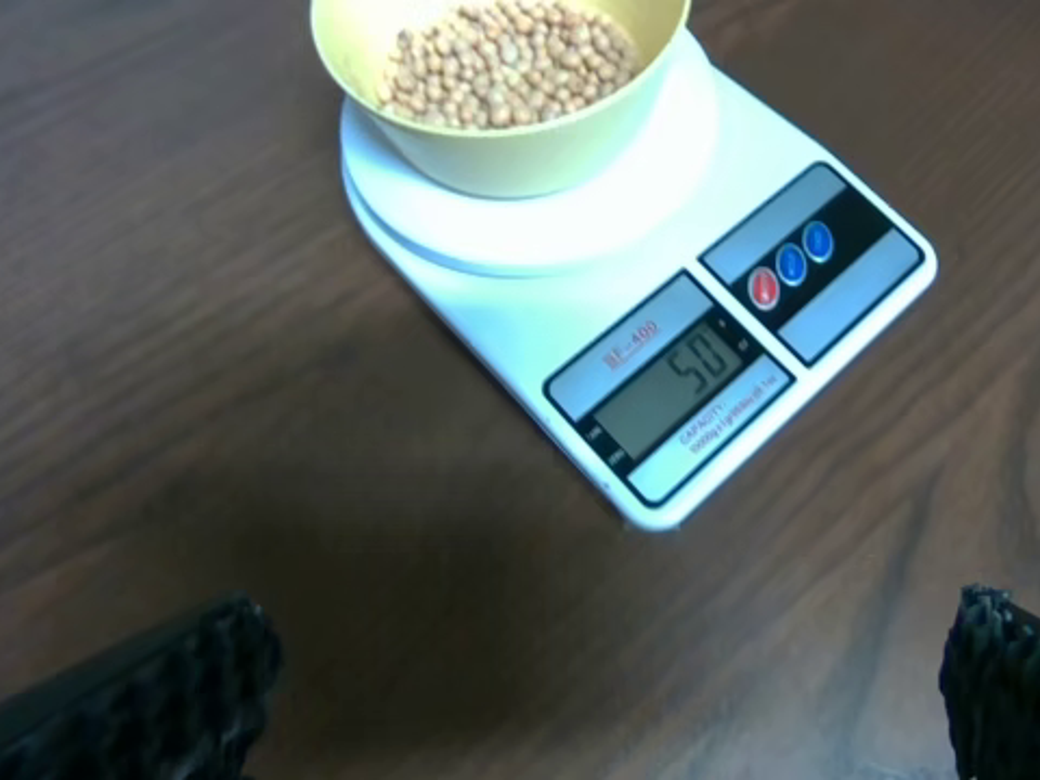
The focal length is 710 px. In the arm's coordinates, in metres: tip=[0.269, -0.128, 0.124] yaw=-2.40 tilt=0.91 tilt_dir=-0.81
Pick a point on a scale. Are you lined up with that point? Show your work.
Scale: at (666, 295)
Where the gripper would land if it went straight down: (623, 692)
Error right in the picture ≈ 0.014 m
Error up in the picture ≈ 0.125 m
Picture right, in the arm's axes = (cos(yaw), sin(yaw)) = (cos(-2.40), sin(-2.40)) = (-0.737, -0.675)
Picture up, in the arm's axes = (-sin(yaw), cos(yaw)) = (0.675, -0.737)
Move = error right × picture right + error up × picture up = 0.014 × (-0.737, -0.675) + 0.125 × (0.675, -0.737) = (0.074, -0.102) m
Goal = tip + move = (0.269, -0.128) + (0.074, -0.102) = (0.343, -0.230) m
Length of the move = √(0.074² + (-0.102)²) = 0.126 m
Lined up (within 0.02 m)? 0.126 ≥ 0.02, so no
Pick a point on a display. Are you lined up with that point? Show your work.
Display: at (694, 367)
Where the gripper would land if it went straight down: (623, 692)
Error right in the picture ≈ 0.023 m
Error up in the picture ≈ 0.099 m
Picture right, in the arm's axes = (cos(yaw), sin(yaw)) = (cos(-2.40), sin(-2.40)) = (-0.737, -0.675)
Picture up, in the arm's axes = (-sin(yaw), cos(yaw)) = (0.675, -0.737)
Move = error right × picture right + error up × picture up = 0.023 × (-0.737, -0.675) + 0.099 × (0.675, -0.737) = (0.050, -0.088) m
Goal = tip + move = (0.269, -0.128) + (0.050, -0.088) = (0.319, -0.216) m
Length of the move = √(0.050² + (-0.088)²) = 0.101 m
Lined up (within 0.02 m)? 0.101 ≥ 0.02, so no
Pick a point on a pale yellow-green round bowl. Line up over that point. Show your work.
Pale yellow-green round bowl: at (531, 161)
Where the gripper would land if it went straight down: (623, 692)
Error right in the picture ≈ -0.028 m
Error up in the picture ≈ 0.145 m
Picture right, in the arm's axes = (cos(yaw), sin(yaw)) = (cos(-2.40), sin(-2.40)) = (-0.737, -0.675)
Picture up, in the arm's axes = (-sin(yaw), cos(yaw)) = (0.675, -0.737)
Move = error right × picture right + error up × picture up = -0.028 × (-0.737, -0.675) + 0.145 × (0.675, -0.737) = (0.119, -0.088) m
Goal = tip + move = (0.269, -0.128) + (0.119, -0.088) = (0.388, -0.216) m
Length of the move = √(0.119² + (-0.088)²) = 0.148 m
Lined up to begin with (within 0.02 m)? 0.148 ≥ 0.02, so no
